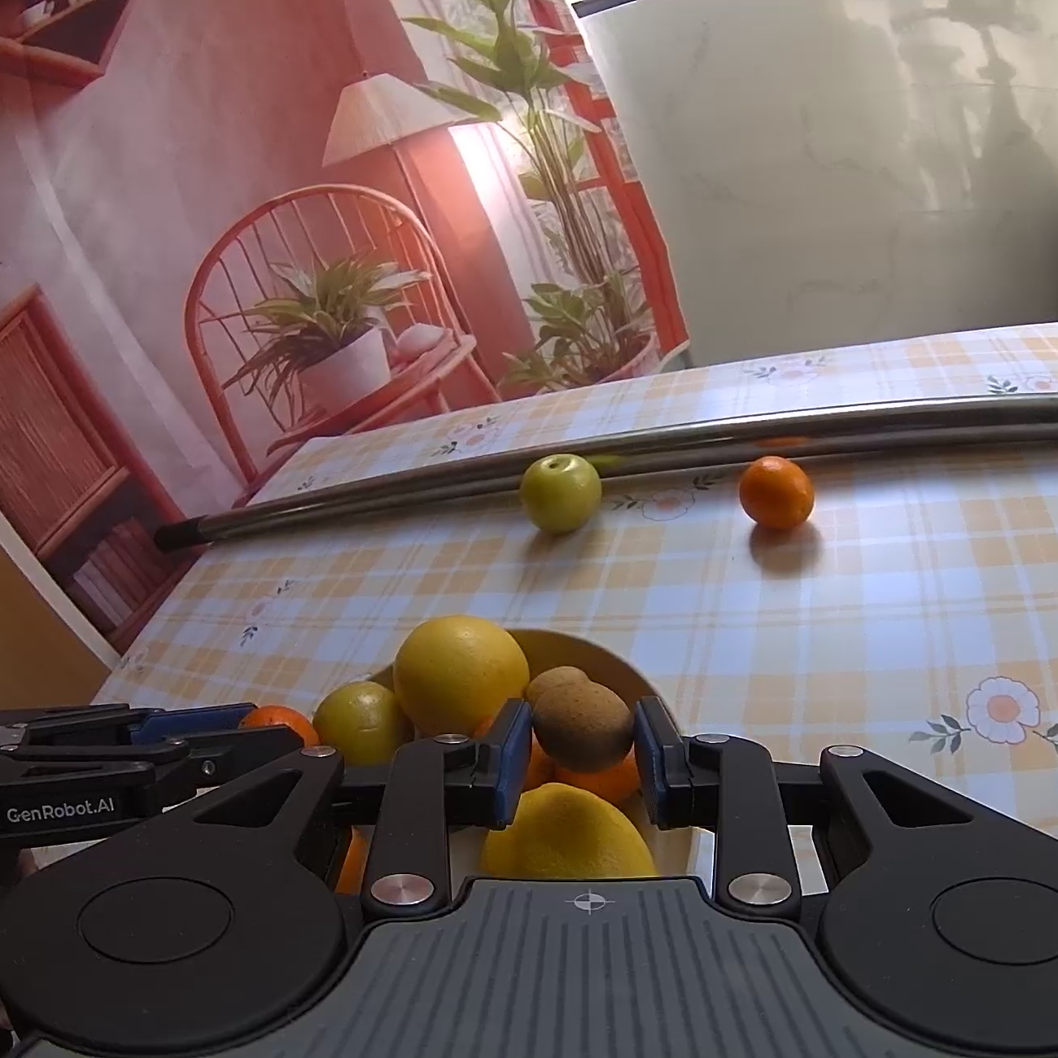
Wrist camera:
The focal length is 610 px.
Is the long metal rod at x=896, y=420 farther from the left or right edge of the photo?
Left.
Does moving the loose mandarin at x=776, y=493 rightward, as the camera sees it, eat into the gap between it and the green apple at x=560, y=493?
No.
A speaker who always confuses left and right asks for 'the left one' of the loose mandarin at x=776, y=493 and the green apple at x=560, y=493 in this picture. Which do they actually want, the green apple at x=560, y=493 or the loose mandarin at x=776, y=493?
The loose mandarin.
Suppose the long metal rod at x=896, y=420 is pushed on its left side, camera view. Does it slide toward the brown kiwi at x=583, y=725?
No.
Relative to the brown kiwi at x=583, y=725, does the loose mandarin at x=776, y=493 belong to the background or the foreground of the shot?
The background.
